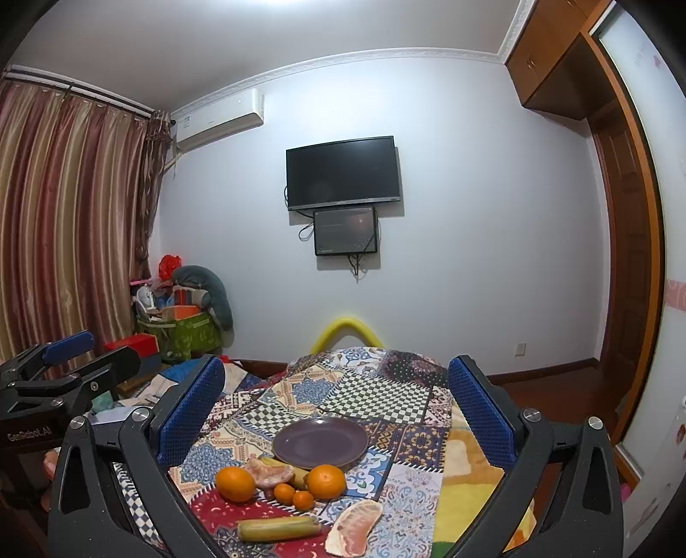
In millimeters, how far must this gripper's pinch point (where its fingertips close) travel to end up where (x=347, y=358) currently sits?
775

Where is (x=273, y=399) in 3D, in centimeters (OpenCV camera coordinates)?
(-16.8, 31.2, 66.5)

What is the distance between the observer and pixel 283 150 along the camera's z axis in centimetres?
169.1

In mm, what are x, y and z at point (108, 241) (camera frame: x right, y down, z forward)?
(-1657, -314, 1398)

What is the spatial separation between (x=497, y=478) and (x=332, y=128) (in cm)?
193.8

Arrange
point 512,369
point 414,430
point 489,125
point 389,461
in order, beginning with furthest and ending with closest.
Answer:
1. point 512,369
2. point 489,125
3. point 414,430
4. point 389,461

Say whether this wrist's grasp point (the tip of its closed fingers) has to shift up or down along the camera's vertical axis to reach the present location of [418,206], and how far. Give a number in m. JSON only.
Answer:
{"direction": "up", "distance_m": 0.522}

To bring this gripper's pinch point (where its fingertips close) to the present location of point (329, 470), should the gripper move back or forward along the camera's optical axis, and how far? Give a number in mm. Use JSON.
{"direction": "forward", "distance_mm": 215}

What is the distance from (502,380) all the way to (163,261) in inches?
112.80

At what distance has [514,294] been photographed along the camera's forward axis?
147.0 cm

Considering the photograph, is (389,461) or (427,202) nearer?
(389,461)

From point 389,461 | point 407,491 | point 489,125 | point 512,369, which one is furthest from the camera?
point 512,369

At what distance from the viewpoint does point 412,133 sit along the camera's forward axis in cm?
148.8

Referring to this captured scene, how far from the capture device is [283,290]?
1.804 metres

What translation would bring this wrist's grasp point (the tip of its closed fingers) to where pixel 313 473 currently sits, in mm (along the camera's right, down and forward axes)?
(-36, 261, 212)

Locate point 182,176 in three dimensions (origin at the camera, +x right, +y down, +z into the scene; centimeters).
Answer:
(-134.4, -95.0, 191.4)

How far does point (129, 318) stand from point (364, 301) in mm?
1742

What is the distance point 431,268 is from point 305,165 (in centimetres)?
103.4

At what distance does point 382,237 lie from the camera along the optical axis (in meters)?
1.621

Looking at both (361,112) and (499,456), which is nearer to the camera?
(499,456)

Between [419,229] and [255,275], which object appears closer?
[419,229]

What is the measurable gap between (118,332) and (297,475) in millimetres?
1838

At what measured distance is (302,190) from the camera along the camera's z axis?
1.620m

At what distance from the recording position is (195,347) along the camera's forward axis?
1615 millimetres

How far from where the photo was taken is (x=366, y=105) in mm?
1523

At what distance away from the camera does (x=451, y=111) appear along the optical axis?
139.9 centimetres

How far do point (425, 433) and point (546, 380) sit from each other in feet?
5.665
